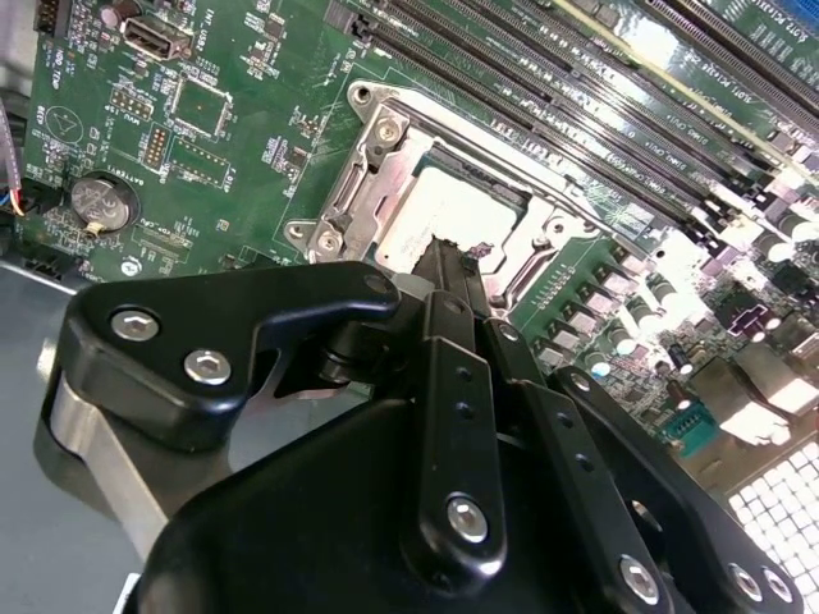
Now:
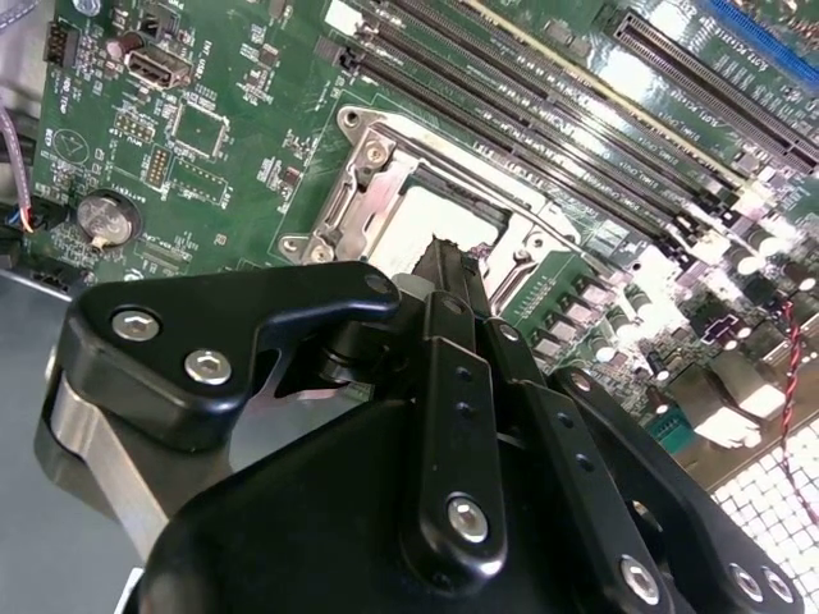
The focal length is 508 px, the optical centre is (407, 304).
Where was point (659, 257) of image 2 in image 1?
[685, 244]
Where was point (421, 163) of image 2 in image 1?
[436, 142]
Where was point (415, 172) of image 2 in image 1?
[429, 151]
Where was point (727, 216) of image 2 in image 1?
[760, 199]
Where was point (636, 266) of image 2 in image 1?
[660, 254]
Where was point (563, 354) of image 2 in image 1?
[581, 348]
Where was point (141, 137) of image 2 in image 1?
[139, 115]
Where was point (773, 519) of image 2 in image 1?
[806, 521]
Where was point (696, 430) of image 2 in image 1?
[722, 426]
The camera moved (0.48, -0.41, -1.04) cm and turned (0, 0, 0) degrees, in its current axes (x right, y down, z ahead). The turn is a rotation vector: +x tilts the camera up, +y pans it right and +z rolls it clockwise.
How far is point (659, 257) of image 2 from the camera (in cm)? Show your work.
Match in image 1: (685, 244)
Lens distortion: small
Corrected for the turn = (685, 244) rotated by (0, 0, 0) degrees = (685, 244)
Shift in x = 685 − 659 = 26 px
Pixels from centre = 685 − 407 = 278 px
Depth = (focal length × move right − pixels from centre × move ahead) / shift = (508 × 0.48 − 278 × (-1.04)) / 26 = (243.84 − (-289.12)) / 26 = 532.96 / 26 = 20.5 cm
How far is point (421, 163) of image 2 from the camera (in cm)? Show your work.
Match in image 1: (436, 142)
Lens distortion: small
Corrected for the turn = (436, 142) rotated by (0, 0, 0) degrees = (436, 142)
Shift in y = 142 − 163 = -21 px
Pixels from centre = 142 − 304 = -162 px
Depth = (focal length × move down − pixels from centre × move ahead) / shift = (508 × (-0.41) − (-162) × (-1.04)) / (-21) = (-208.28 − 168.48) / (-21) = -376.76 / (-21) = 17.9 cm
